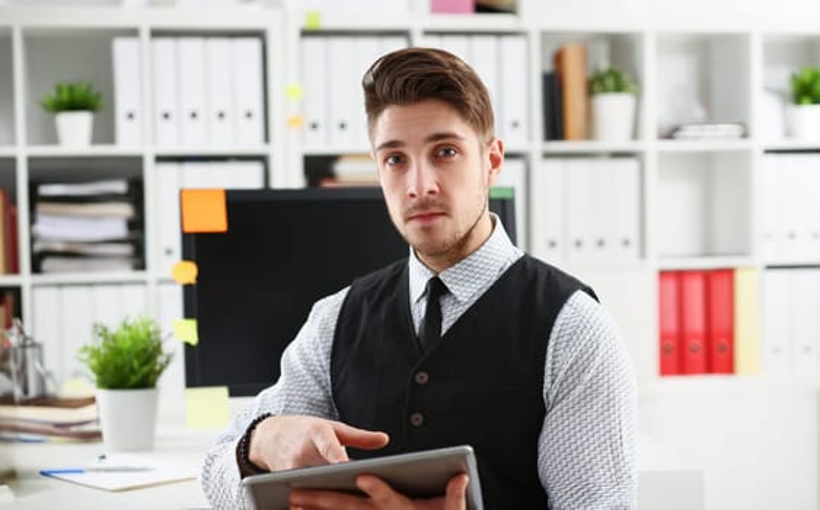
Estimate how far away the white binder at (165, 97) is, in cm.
329.9
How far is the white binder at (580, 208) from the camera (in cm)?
349.6
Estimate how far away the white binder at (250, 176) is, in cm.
332.2
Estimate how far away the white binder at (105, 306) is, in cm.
330.3
